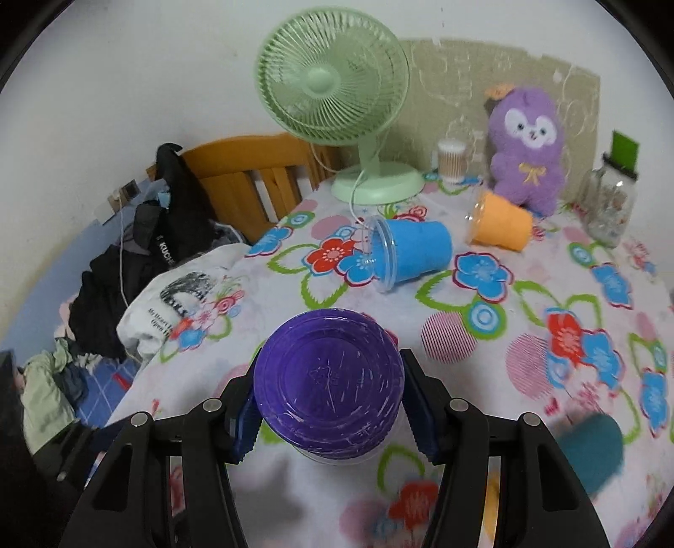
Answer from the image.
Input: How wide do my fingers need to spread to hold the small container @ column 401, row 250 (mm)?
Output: Approximately 61 millimetres.
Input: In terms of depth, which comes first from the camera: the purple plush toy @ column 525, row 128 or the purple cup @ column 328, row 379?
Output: The purple cup.
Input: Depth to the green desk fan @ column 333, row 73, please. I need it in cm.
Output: Approximately 24 centimetres.
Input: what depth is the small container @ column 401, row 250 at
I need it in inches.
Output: Approximately 9 inches.
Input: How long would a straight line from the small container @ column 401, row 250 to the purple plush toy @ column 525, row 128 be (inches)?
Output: Approximately 13 inches.
